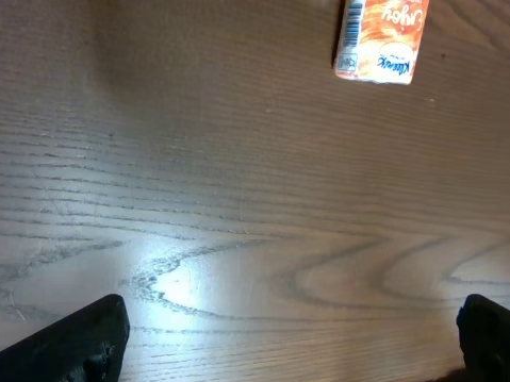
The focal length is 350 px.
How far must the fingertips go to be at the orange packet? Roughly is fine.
199 millimeters.

